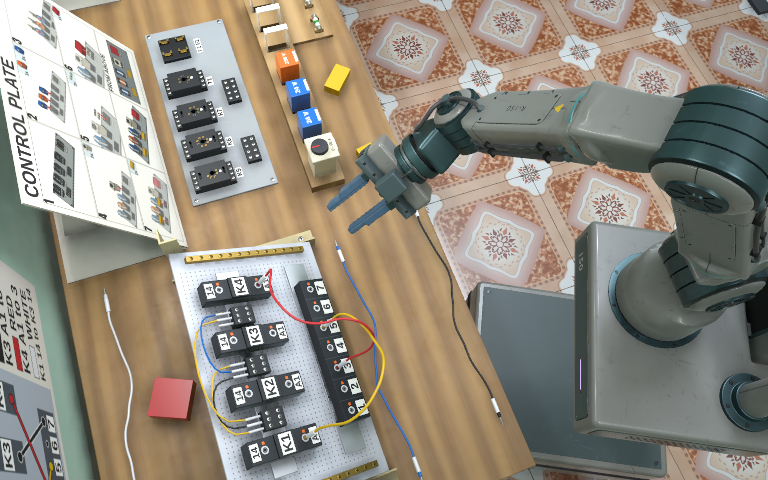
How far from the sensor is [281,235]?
1.074 m

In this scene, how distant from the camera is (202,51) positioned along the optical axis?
1.200 m

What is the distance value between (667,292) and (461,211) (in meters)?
1.100

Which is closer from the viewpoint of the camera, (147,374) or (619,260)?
(147,374)

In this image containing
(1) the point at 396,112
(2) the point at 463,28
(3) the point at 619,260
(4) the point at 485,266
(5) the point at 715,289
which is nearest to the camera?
(5) the point at 715,289

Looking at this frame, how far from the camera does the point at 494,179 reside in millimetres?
2075

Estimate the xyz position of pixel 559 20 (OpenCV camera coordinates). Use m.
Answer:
(0.655, -0.819, 2.366)

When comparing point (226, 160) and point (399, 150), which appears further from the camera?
point (226, 160)

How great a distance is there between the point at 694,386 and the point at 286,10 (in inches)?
39.29

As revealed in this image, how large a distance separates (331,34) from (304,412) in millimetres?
732

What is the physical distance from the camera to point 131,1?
1.241m

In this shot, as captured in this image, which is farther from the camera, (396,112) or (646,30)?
(646,30)

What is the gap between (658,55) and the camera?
7.674ft

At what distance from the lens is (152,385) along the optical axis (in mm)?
961

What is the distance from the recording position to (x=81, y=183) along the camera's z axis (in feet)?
2.912

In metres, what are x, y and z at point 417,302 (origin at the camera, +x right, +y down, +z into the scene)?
(0.055, 0.103, 1.048)

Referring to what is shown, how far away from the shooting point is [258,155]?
3.644 feet

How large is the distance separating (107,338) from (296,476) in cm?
37.8

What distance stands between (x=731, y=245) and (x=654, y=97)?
20.9cm

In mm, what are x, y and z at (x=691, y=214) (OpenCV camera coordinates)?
(320, -27, 659)

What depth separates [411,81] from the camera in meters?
2.201

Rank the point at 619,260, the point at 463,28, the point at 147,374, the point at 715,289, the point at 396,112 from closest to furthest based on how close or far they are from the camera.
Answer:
1. the point at 715,289
2. the point at 147,374
3. the point at 619,260
4. the point at 396,112
5. the point at 463,28

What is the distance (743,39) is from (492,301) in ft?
5.288
